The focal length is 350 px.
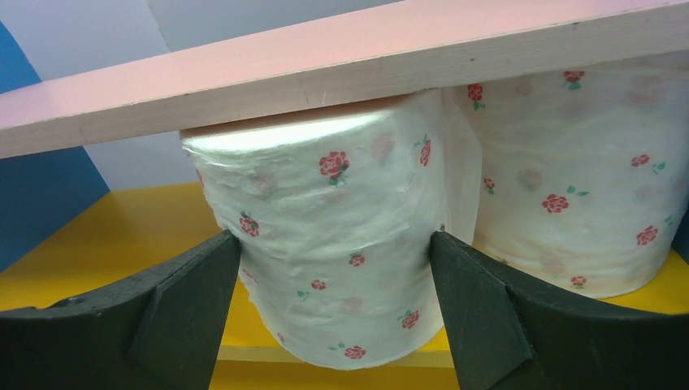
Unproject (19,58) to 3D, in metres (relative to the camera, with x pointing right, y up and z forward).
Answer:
(-0.308, 0.130, 0.334)

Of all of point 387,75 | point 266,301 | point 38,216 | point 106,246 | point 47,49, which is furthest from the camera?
point 47,49

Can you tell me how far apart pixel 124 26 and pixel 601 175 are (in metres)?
0.578

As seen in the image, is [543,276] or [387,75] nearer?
[387,75]

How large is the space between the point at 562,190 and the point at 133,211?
367 mm

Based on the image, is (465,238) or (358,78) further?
(465,238)

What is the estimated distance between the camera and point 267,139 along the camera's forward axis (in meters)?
0.103

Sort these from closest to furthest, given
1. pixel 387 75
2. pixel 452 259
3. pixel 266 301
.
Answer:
1. pixel 387 75
2. pixel 452 259
3. pixel 266 301

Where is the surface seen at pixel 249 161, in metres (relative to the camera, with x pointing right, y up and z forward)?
(-0.027, 0.010, 0.103)

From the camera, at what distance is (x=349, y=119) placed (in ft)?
0.333

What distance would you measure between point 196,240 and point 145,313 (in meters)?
0.219

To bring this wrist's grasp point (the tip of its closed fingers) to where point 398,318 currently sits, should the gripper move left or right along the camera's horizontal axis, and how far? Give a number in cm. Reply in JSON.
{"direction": "right", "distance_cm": 2.7}

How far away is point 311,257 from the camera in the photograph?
128mm

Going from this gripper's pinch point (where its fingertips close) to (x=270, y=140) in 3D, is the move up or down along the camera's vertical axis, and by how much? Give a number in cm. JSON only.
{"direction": "up", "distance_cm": 3.4}

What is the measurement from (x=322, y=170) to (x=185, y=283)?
1.94 inches

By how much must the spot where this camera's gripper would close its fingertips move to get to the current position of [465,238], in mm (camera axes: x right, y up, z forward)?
(62, -3, 19)

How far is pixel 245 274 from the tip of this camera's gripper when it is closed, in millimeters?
41

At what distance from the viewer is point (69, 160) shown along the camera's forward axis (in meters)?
0.370

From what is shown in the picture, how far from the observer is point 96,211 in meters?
0.372

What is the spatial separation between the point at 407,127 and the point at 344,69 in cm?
2.5

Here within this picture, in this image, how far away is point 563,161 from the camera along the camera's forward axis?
5.23 inches

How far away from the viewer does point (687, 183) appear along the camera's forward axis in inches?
5.50

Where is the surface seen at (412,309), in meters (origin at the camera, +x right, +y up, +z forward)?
(0.030, -0.049, 0.150)

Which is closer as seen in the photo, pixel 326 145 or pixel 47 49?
pixel 326 145

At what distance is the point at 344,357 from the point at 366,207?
0.240 feet

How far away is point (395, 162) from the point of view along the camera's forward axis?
114 millimetres

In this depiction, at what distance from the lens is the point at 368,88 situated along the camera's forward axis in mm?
100
